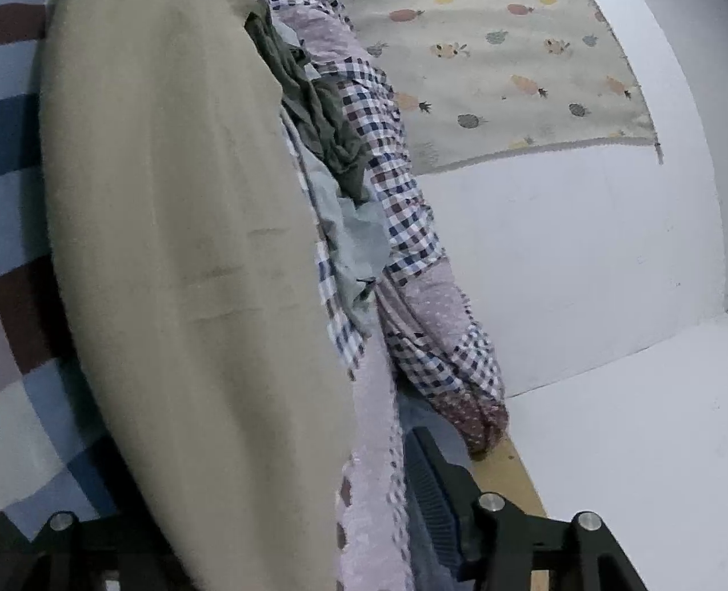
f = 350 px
Q1. How far from the spot at <96, 433> is the spot at <596, 426>? Measure in centimetres. Round it. Just the number.
A1. 154

Q2. What's farther from the viewpoint: the spot at <608, 379> or the spot at <436, 486>?
A2. spot at <608, 379>

Q3. Quick one: how much further out is the spot at <508, 120> than the spot at <334, 58>? Measure in centimetres. Round it. Just the number.
A3. 52

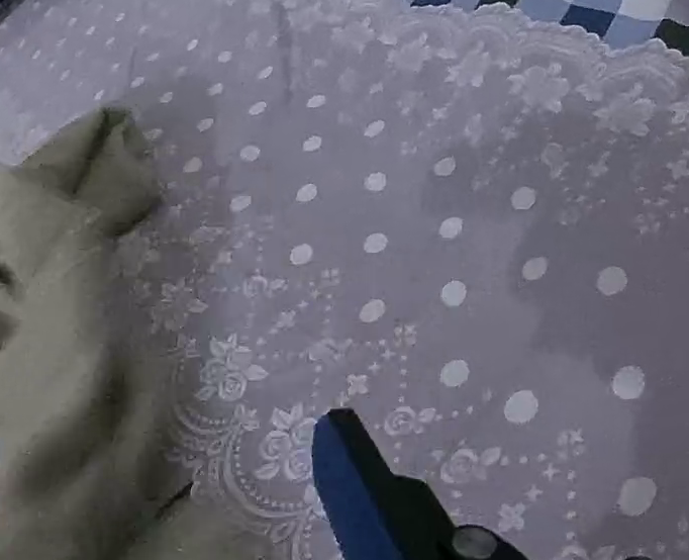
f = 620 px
Q4. How far from the spot at <462, 404> is the spot at <177, 459>? Measure in centimetres. Round it. Just the number.
A4. 10

Q5. What's farther from the viewpoint: the spot at <462, 404> or the spot at <105, 189>?
A5. spot at <105, 189>

Q6. Quick one: how much further out is the spot at <177, 459> than the spot at <498, 427>? Measure in centimetres. Round it. Just the number.
A6. 4

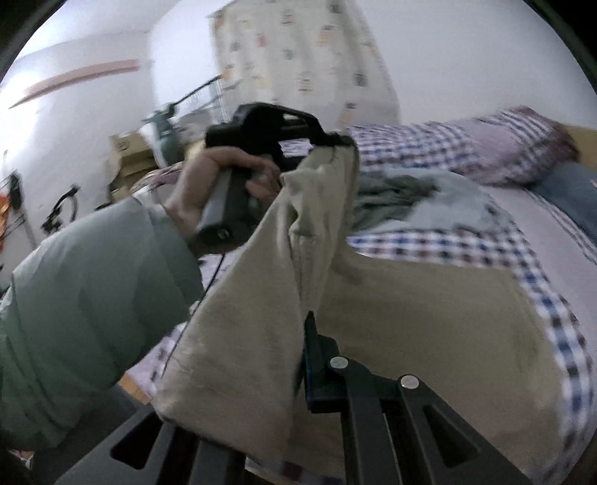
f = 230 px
Q7. How far from the spot at <243, 410> is the spot at <366, 244>? Measure in centimetres. Round it. Just the number.
A7. 47

Q8. What's farther from the viewpoint: the spot at <366, 244> or the spot at <439, 311>?
A8. spot at <366, 244>

Q9. Quick one: how much further out is the spot at <180, 112> than the spot at <462, 180>? Measure in centimetres. Round it. Just the number.
A9. 101

